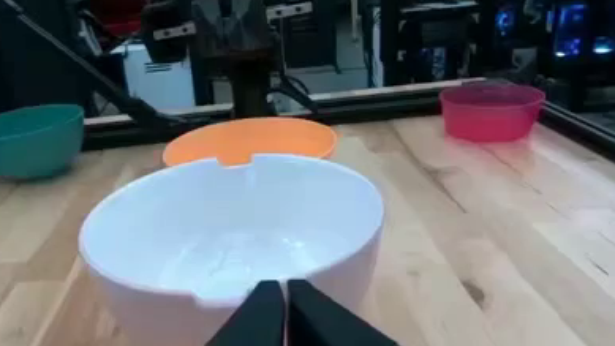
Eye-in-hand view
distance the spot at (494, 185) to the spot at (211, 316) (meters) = 0.38
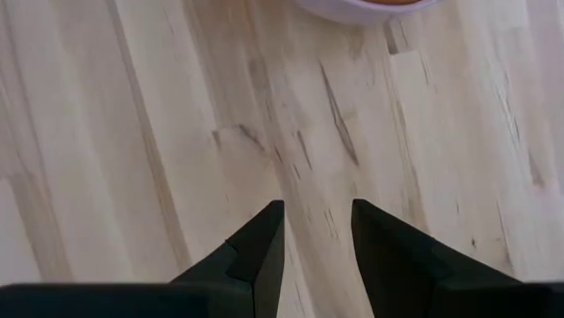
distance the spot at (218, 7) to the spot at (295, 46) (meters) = 0.07
